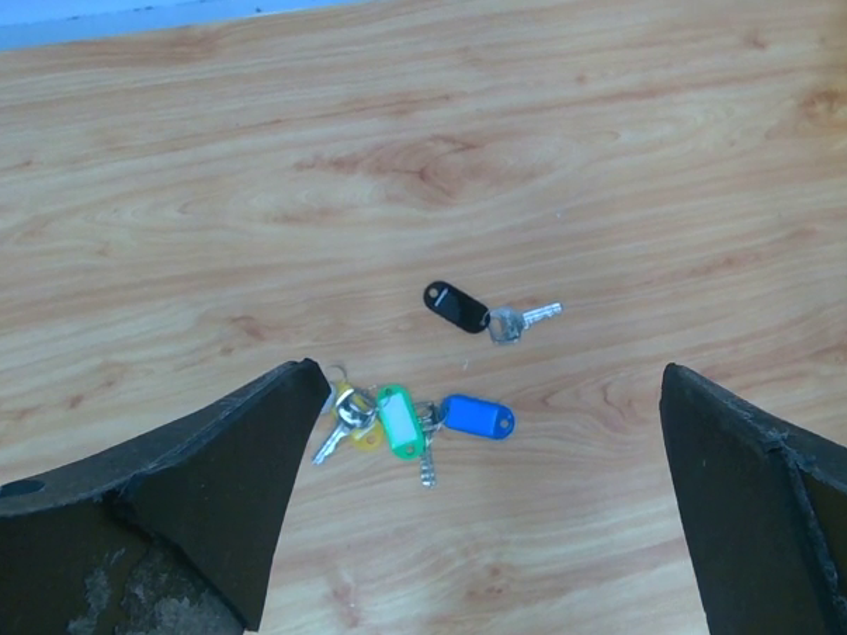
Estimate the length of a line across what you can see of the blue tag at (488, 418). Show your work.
Actual span: about 4.8 cm
Edge pixels: (442, 408), (514, 425)
Span in pixels = sqrt((514 - 442)^2 + (425 - 408)^2) = 74 px
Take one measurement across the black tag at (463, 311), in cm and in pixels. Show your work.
Actual span: about 4.9 cm
Edge pixels: (425, 288), (487, 325)
Span in pixels = sqrt((487 - 425)^2 + (325 - 288)^2) = 72 px
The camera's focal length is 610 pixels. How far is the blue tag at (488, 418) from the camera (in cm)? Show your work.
Distance from the camera = focal length * actual span / span in pixels = 610 * 4.8 / 74 = 39.6 cm
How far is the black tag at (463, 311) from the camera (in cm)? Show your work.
Distance from the camera = focal length * actual span / span in pixels = 610 * 4.9 / 72 = 41.5 cm
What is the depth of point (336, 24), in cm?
46.0
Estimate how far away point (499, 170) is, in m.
0.438
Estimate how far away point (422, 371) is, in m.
0.398
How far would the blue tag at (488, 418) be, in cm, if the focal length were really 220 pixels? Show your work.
Distance from the camera = focal length * actual span / span in pixels = 220 * 4.8 / 74 = 14.3 cm
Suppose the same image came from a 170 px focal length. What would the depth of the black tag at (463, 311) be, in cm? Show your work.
Distance from the camera = focal length * actual span / span in pixels = 170 * 4.9 / 72 = 11.6 cm
